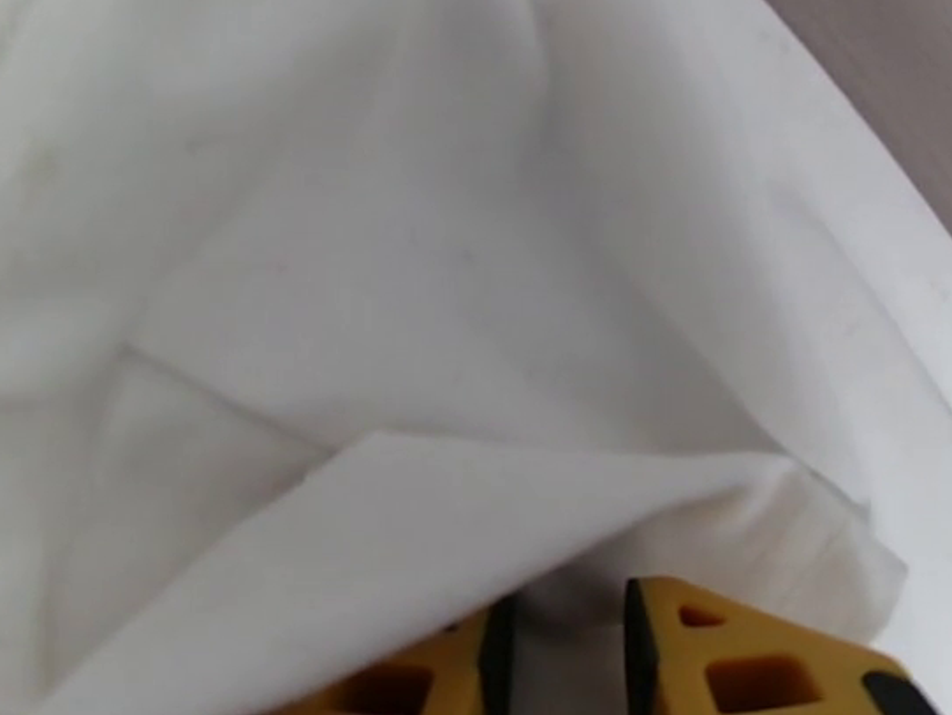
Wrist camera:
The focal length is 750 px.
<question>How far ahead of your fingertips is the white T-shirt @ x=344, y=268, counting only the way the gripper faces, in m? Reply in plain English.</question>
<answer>0.018 m more.</answer>
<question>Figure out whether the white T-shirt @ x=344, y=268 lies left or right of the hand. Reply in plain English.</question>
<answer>Hmm, left.</answer>
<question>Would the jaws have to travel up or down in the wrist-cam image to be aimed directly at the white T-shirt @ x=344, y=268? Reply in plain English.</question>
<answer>Shift up.</answer>
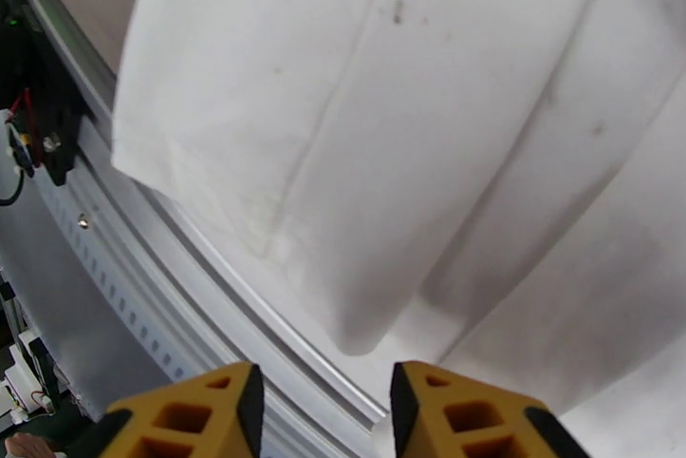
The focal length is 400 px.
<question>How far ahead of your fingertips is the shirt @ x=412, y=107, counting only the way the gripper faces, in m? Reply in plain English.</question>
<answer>0.039 m more.</answer>
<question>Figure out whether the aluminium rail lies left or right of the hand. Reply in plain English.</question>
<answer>Hmm, left.</answer>
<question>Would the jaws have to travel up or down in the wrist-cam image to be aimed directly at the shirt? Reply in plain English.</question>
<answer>Shift up.</answer>
